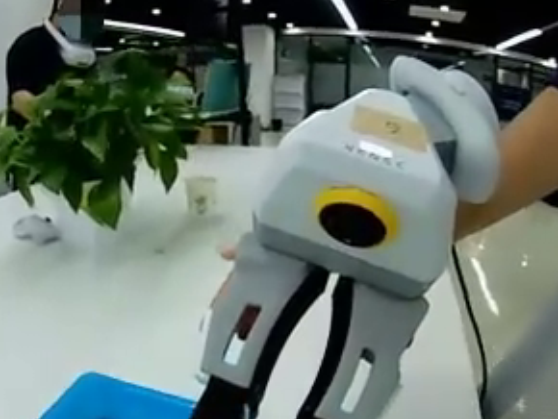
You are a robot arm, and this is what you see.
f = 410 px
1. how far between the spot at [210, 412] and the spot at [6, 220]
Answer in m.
0.933
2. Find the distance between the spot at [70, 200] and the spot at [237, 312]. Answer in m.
0.495
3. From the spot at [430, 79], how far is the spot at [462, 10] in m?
6.051
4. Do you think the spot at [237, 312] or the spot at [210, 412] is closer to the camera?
spot at [210, 412]
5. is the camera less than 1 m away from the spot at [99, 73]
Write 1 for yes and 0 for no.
1
